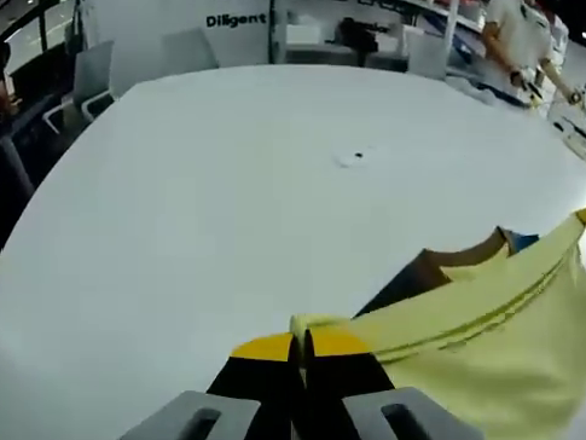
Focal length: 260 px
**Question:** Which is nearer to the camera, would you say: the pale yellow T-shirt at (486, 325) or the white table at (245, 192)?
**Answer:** The pale yellow T-shirt.

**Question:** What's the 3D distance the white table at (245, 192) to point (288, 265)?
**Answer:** 93mm.

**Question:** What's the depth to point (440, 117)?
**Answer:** 456mm.

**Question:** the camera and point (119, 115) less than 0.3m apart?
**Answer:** No.

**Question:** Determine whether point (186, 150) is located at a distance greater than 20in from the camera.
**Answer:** No.

